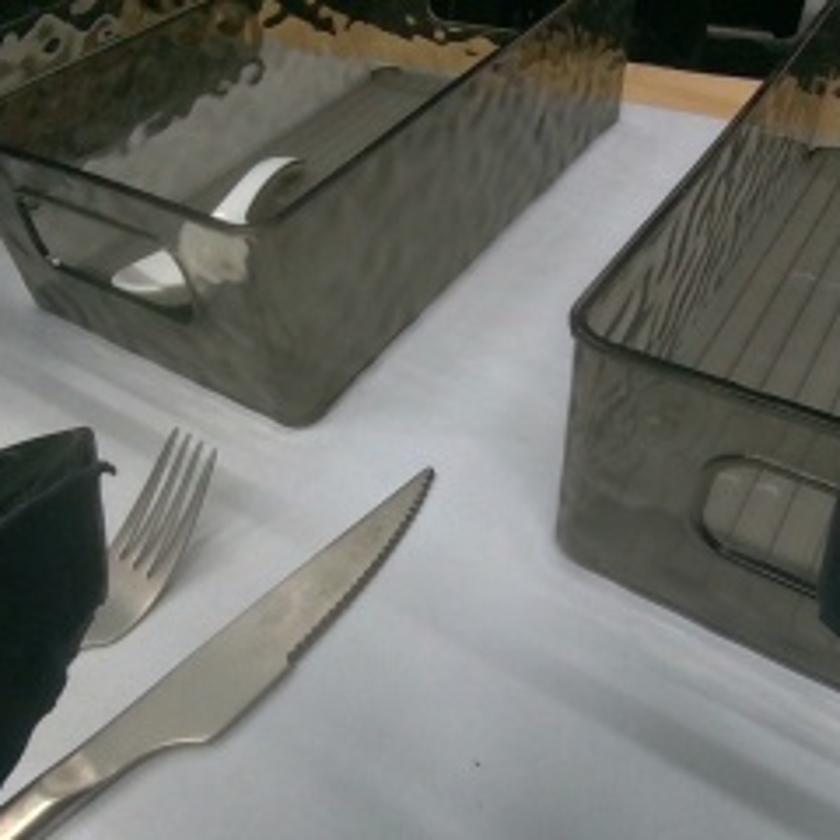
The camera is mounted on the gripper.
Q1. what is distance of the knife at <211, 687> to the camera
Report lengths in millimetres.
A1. 187

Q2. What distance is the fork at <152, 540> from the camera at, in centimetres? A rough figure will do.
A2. 21

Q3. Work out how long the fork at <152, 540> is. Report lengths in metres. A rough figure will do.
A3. 0.06

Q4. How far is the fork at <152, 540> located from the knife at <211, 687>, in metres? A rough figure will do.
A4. 0.05

